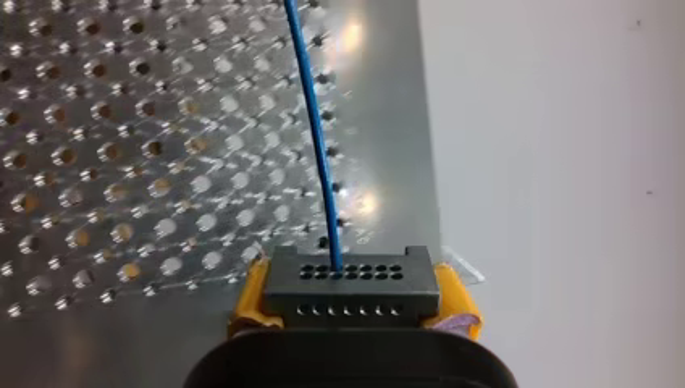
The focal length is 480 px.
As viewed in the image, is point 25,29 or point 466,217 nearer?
point 25,29

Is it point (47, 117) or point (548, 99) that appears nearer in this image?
point (47, 117)

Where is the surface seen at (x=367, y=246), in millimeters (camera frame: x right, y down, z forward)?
(13, 22, 275)

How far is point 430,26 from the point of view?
0.922ft

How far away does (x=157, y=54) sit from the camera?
240mm

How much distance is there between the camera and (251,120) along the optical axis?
25.5 cm

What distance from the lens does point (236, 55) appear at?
0.822 ft

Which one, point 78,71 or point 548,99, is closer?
point 78,71

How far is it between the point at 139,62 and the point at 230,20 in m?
0.049

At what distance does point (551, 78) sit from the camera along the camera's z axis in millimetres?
305

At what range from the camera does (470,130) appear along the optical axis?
29.5cm

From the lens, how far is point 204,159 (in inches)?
9.78

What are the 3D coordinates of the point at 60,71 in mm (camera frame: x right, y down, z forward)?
(-133, -64, 229)

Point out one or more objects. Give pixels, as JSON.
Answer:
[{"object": "blue cable", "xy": [315, 138]}, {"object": "dark multi-hole connector", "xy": [351, 283]}]

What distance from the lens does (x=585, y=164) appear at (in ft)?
1.033

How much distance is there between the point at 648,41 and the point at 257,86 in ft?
0.860

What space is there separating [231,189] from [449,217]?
129 millimetres

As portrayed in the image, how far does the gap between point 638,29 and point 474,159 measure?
0.483 ft
